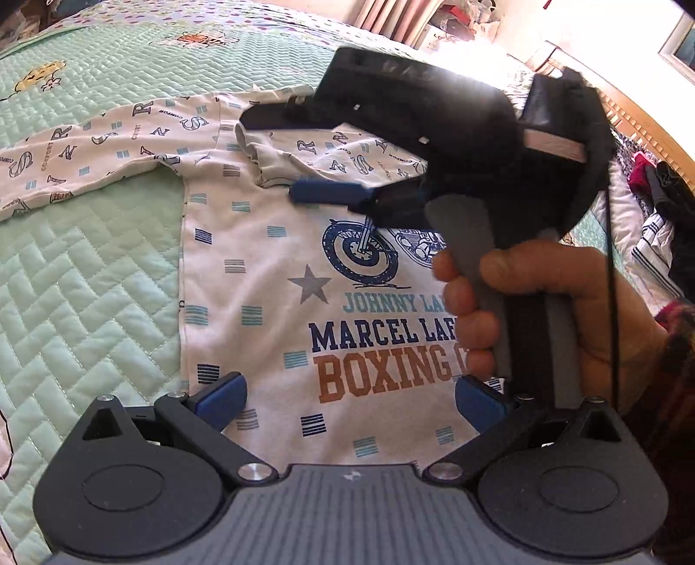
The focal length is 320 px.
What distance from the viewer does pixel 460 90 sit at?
9.0cm

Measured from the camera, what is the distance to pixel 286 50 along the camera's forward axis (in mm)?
480

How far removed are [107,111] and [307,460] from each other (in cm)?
34.0

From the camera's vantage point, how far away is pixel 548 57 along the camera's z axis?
1221 millimetres

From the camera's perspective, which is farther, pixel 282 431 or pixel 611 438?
pixel 282 431

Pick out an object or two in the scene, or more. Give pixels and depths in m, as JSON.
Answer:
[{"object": "mint-green quilted bedspread", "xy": [87, 270], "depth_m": 0.137}]

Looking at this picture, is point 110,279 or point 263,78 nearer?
point 110,279

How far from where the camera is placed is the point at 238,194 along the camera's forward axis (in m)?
0.208

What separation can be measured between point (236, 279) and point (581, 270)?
0.167 metres

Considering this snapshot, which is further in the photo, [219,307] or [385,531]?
[219,307]

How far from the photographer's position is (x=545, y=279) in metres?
0.108

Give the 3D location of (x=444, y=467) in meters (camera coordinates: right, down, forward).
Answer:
(0.020, 0.036, 0.061)

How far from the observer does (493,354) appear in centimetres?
13.1

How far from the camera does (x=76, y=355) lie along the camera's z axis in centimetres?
11.3

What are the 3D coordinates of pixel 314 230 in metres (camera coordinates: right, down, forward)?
(-0.025, -0.047, 0.216)

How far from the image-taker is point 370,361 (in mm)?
179

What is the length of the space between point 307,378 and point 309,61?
57.5cm

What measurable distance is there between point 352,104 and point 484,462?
0.402 ft
